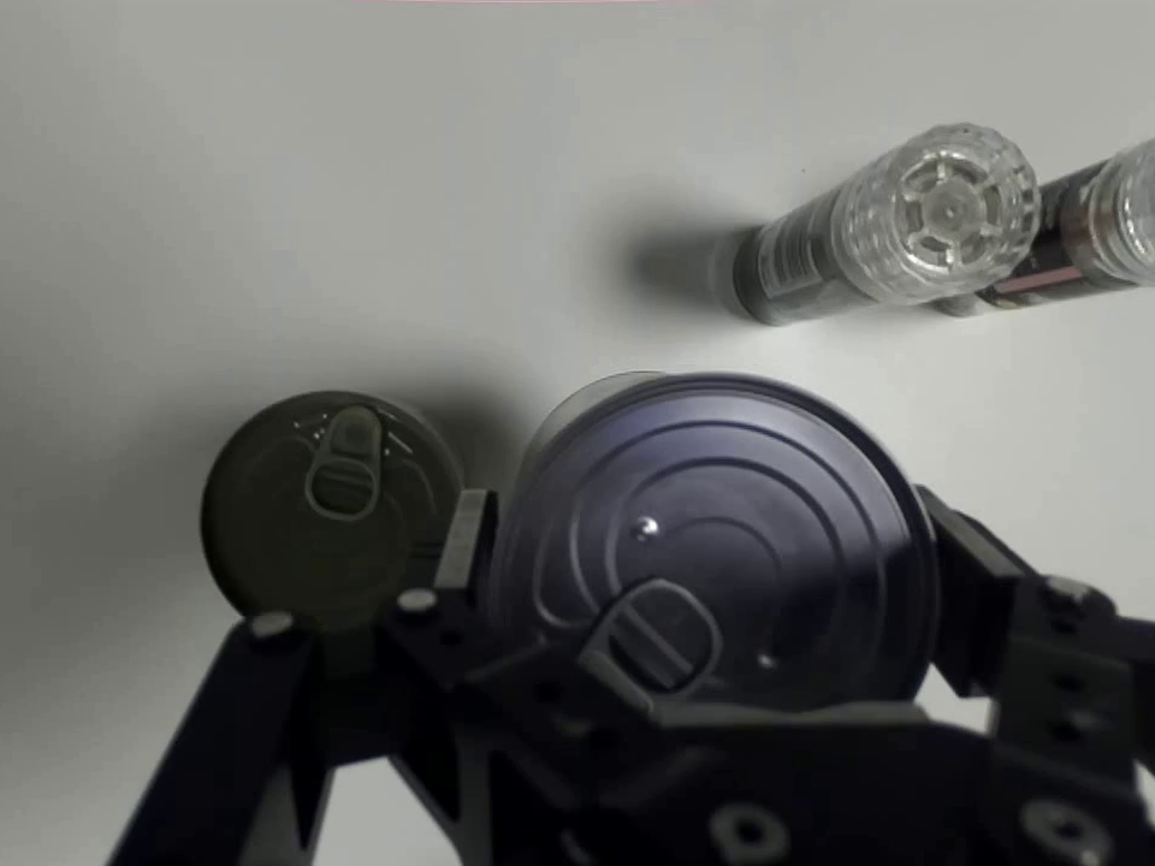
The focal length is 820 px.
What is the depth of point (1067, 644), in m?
0.10
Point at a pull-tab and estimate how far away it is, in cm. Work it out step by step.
Pixel: (656, 644)
Endpoints: (611, 603), (694, 685)
Apparent size = √((694 - 611)² + (685 - 603)²) = 117 px
True size ≈ 2.0 cm
Depth = focal length · true size / apparent size = 820 · 2.0 / 117 = 14.0 cm
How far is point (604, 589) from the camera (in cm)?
14.9
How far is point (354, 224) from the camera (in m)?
0.34
